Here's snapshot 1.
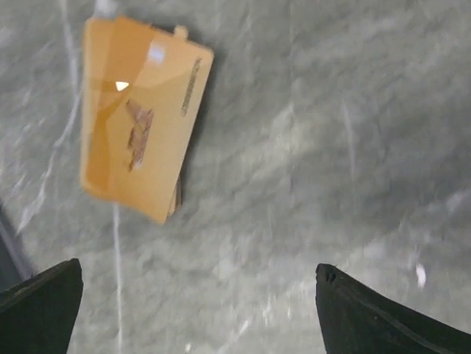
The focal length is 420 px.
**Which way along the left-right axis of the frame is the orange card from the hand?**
left

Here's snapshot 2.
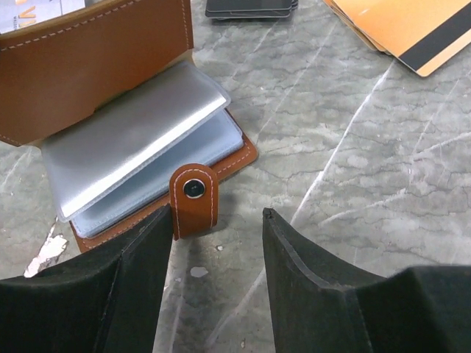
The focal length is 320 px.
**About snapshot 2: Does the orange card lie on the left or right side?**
right

